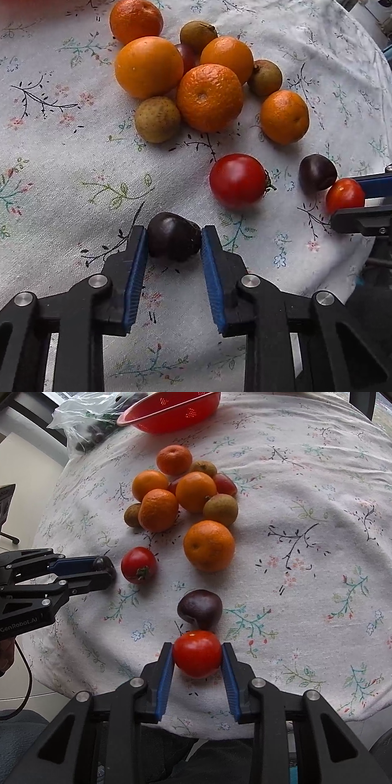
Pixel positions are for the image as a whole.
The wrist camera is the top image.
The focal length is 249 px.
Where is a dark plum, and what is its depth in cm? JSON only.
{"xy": [174, 242], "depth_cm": 11.3}
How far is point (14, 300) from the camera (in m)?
0.063
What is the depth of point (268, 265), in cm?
14.3
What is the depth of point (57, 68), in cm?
14.5
